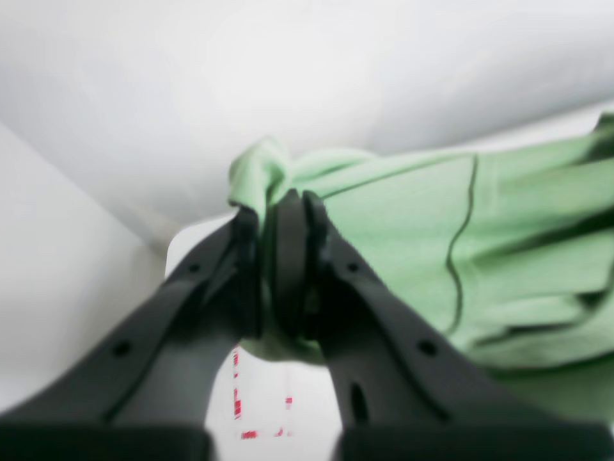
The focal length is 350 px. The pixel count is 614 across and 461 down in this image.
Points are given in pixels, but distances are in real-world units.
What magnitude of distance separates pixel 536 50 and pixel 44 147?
0.82 meters

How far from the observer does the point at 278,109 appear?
1.870 ft

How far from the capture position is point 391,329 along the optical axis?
0.225 feet

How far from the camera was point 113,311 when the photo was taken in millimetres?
669

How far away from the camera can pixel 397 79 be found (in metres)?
0.54

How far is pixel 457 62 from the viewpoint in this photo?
531 mm

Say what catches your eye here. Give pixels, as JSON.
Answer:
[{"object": "T-shirt", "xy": [501, 256]}]

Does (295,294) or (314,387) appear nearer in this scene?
(295,294)

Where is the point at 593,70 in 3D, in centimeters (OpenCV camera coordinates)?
(42.8, -24.0, 55.2)

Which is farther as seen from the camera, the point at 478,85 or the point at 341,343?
the point at 478,85

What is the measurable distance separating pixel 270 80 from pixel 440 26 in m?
0.25

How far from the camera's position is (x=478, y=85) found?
560 mm

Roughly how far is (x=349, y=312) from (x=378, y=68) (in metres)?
0.53

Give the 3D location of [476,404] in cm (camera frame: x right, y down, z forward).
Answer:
(2.5, 2.6, 5.4)

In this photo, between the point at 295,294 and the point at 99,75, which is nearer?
the point at 295,294

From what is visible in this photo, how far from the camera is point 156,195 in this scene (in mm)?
701

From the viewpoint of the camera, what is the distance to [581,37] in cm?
51.3

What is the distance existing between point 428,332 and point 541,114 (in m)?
0.68
